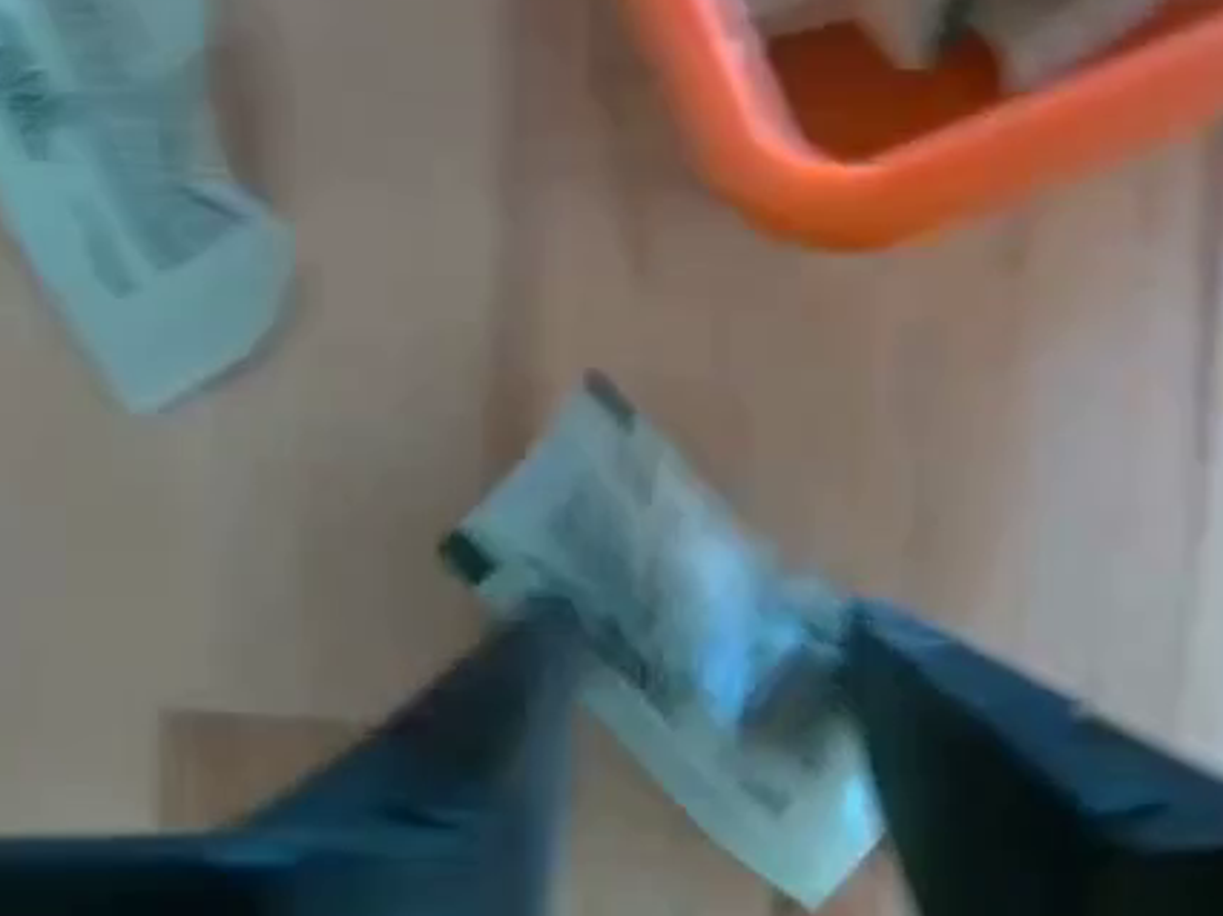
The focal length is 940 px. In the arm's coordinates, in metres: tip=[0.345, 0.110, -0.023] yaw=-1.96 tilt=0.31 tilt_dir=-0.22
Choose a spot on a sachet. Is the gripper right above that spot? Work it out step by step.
Sachet: pixel (610, 572)
Going straight down, the gripper lands at: (722, 633)
Error right in the picture ≈ -0.011 m
Error up in the picture ≈ 0.009 m
Picture right, in the arm's axes = (cos(yaw), sin(yaw)) = (cos(-1.96), sin(-1.96)) = (-0.379, -0.925)
Picture up, in the arm's axes = (-sin(yaw), cos(yaw)) = (0.925, -0.379)
Move = error right × picture right + error up × picture up = -0.011 × (-0.379, -0.925) + 0.009 × (0.925, -0.379) = (0.012, 0.007) m
New position = tip + move = (0.345, 0.110) + (0.012, 0.007) = (0.357, 0.117) m
Length of the move = √(0.012² + 0.007²) = 0.014 m
Lined up (within 0.02 m)? 0.014 < 0.02, so yes
